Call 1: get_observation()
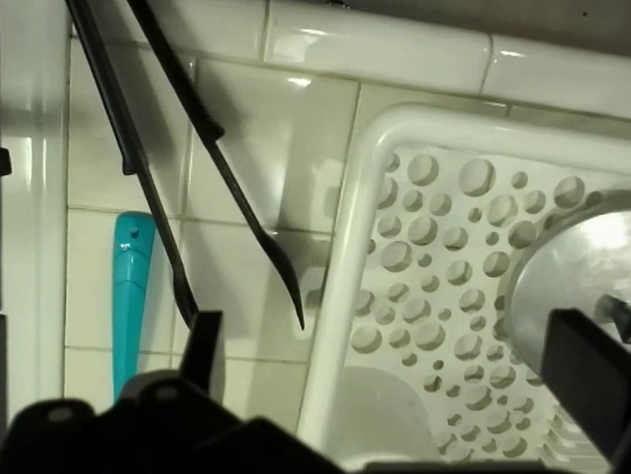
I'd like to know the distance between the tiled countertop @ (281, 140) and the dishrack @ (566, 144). 182 mm.
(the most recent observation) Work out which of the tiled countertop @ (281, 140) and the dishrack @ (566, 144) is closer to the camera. The dishrack.
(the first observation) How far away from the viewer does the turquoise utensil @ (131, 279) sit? 413 mm.
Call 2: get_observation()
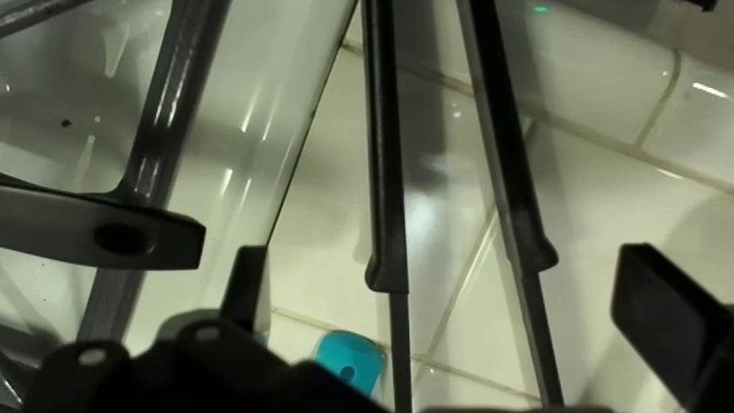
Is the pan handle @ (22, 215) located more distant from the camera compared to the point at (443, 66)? No.
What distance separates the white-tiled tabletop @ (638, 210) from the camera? 267 mm.
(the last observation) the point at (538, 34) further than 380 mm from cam No.
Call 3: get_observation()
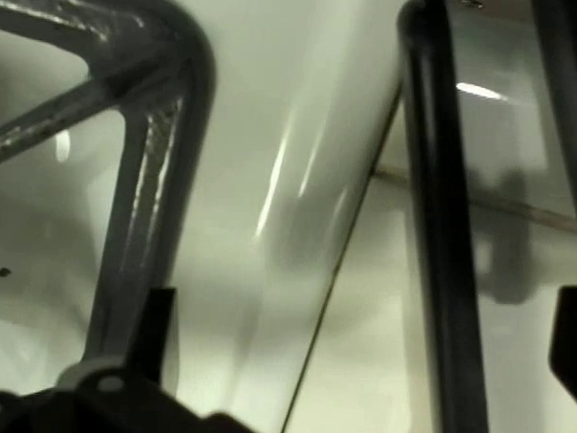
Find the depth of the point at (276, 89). 178 mm.
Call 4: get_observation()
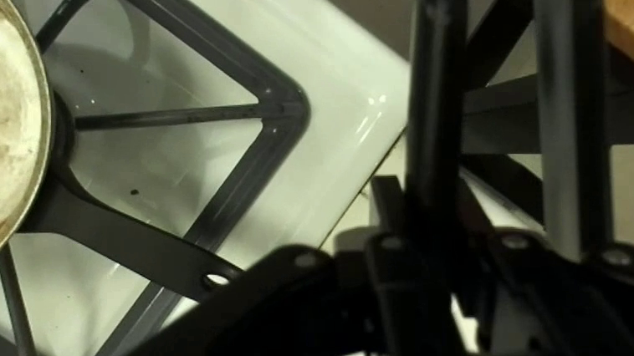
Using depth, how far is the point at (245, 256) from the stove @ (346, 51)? 128 mm.
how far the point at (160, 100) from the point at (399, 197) 242 mm.
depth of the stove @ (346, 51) 343 mm.
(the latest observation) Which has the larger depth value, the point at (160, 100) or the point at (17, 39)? The point at (160, 100).
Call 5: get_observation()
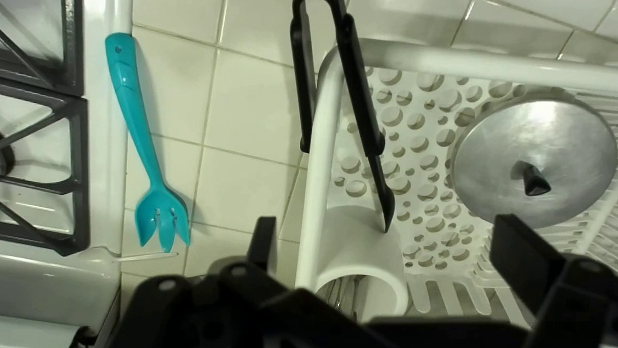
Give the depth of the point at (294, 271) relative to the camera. 560 mm.
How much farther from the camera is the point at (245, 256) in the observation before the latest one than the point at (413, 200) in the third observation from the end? 176 mm.
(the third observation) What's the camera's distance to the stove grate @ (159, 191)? 186 mm.
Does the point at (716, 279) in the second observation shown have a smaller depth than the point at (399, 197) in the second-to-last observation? No.
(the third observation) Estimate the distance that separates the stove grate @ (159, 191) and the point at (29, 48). 60 mm.
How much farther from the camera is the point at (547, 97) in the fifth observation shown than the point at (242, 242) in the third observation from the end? 193 mm.
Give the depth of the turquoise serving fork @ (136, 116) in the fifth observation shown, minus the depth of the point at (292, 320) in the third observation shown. 215 mm.
